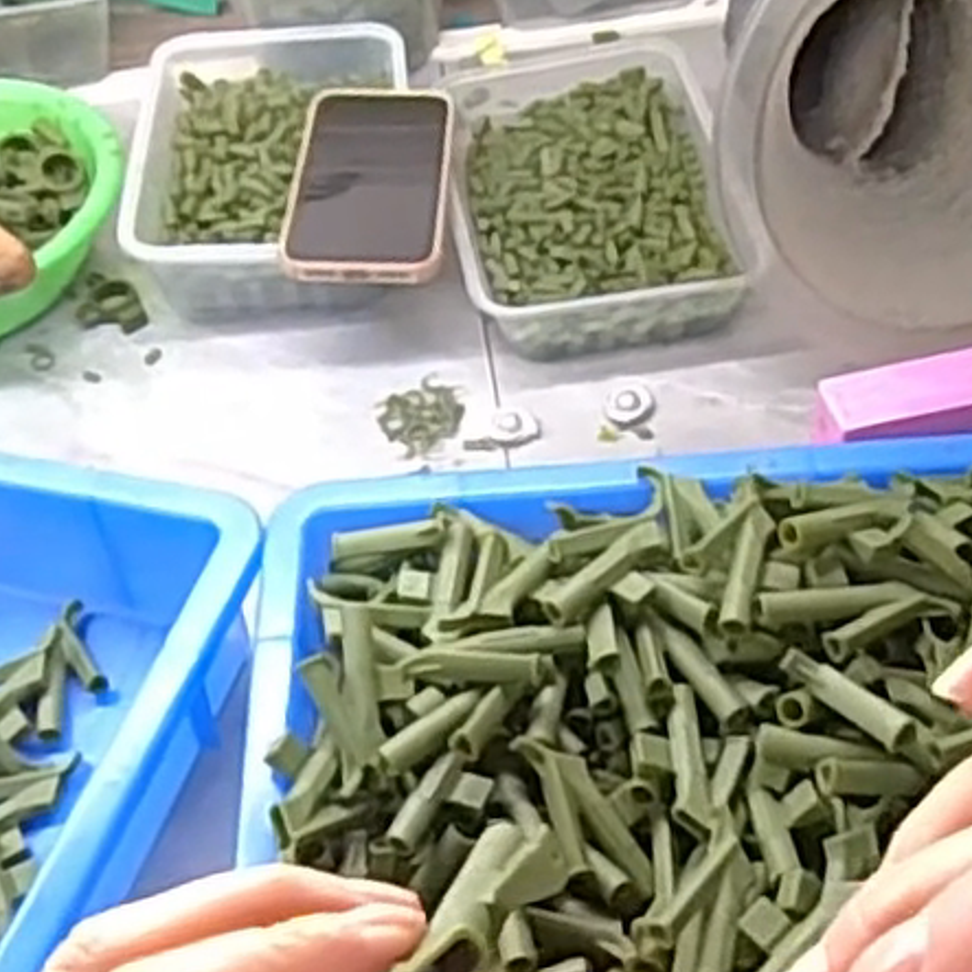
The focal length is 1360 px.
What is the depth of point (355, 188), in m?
0.69
